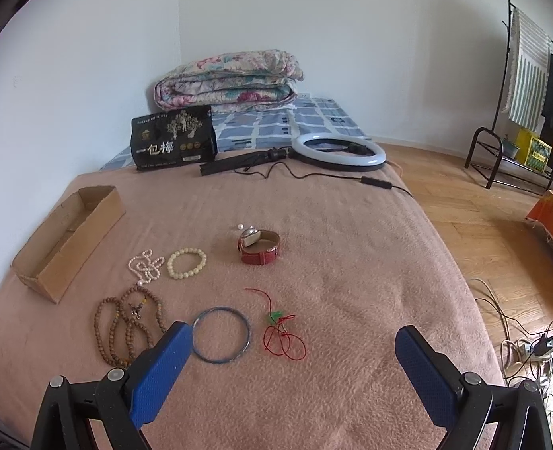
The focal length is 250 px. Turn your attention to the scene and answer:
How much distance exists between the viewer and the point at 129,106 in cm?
90.8

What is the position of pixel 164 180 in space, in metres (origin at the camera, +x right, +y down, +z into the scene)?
(-0.274, -0.113, 0.553)

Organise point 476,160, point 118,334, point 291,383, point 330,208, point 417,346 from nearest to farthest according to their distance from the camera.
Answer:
point 417,346 → point 291,383 → point 118,334 → point 330,208 → point 476,160

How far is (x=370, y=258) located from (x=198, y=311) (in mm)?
244

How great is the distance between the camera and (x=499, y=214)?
98.9cm

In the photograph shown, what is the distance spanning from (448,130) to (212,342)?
2.136 metres

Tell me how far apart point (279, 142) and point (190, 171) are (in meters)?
0.301

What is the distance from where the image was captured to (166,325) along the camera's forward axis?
0.257 metres

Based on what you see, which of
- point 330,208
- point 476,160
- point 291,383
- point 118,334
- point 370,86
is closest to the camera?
point 291,383

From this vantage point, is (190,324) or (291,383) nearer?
(291,383)

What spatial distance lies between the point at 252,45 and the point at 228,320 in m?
1.658

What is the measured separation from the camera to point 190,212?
437 millimetres

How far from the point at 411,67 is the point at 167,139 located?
1.674 metres

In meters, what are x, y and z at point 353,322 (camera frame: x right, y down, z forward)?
(0.087, 0.109, 0.251)

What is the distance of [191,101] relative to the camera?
1079 mm

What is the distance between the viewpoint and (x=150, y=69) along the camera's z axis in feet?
3.271

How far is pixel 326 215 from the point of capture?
0.411 m

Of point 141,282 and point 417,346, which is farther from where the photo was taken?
point 141,282

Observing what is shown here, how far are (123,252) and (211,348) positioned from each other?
245 millimetres

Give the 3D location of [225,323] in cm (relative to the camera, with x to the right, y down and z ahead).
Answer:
(-6.0, 11.1, 26.0)

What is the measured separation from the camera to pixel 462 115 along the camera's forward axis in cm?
140.7

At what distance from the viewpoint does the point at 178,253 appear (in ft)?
1.146

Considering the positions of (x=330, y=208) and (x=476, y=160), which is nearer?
(x=330, y=208)
